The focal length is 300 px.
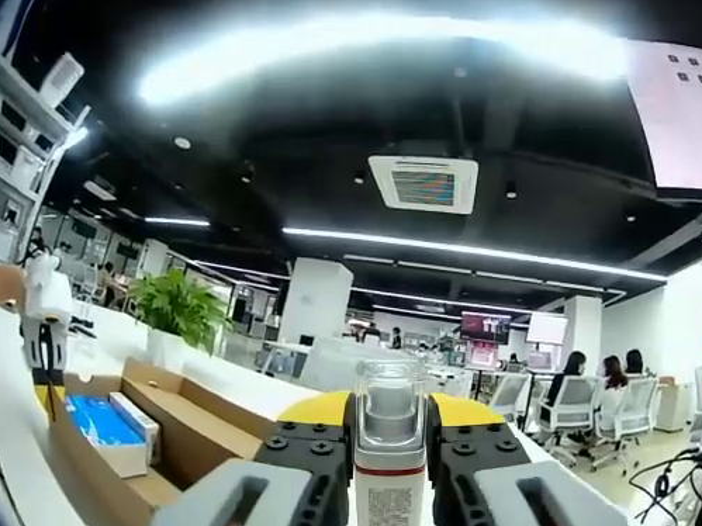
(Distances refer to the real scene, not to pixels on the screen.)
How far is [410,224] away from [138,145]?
394.9 centimetres

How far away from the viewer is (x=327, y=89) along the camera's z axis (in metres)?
2.038

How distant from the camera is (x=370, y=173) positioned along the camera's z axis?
117.07 inches

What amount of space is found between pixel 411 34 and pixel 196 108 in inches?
85.27

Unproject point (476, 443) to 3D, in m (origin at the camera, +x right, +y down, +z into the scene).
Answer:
(0.034, 0.052, 0.068)

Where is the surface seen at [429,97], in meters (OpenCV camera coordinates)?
(0.560, -1.236, 1.904)

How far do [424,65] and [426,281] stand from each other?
3.638 meters

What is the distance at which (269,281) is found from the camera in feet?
17.093

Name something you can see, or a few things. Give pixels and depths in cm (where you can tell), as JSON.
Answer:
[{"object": "clear bottle", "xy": [390, 497]}, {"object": "box", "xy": [182, 426], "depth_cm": 29.5}, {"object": "blue pack", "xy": [90, 419]}, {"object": "potted plant", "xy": [182, 307], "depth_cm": 80.6}]

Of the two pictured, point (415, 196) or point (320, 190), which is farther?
point (320, 190)

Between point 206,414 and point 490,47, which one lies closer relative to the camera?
point 206,414

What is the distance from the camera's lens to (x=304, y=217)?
4238 mm

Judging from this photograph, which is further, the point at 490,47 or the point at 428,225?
the point at 428,225

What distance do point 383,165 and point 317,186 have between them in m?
1.099

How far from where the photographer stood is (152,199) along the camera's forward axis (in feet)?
14.928

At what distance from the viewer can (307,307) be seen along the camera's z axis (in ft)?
16.830

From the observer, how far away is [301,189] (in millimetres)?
3542

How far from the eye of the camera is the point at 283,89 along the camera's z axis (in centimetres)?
209.8
